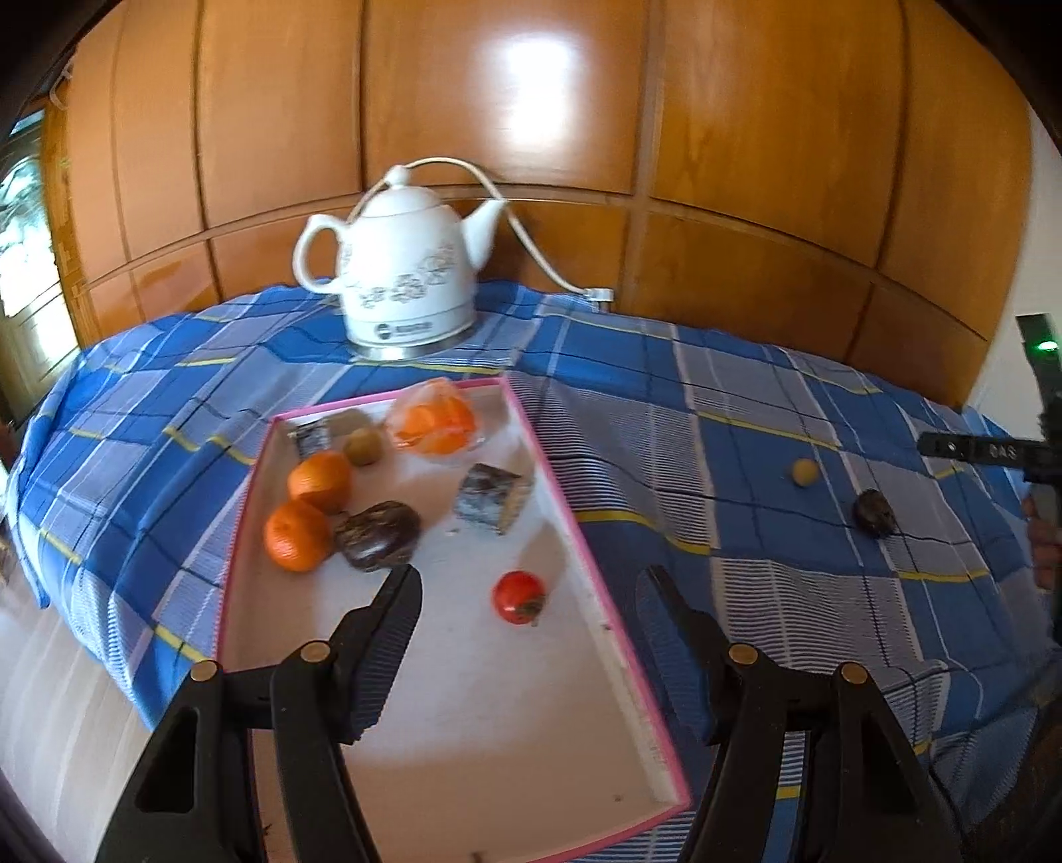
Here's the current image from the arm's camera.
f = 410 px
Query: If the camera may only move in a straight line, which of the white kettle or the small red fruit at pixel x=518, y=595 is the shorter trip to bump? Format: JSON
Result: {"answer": "the small red fruit"}
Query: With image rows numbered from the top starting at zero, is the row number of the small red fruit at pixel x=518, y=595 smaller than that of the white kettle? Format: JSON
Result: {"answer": "no"}
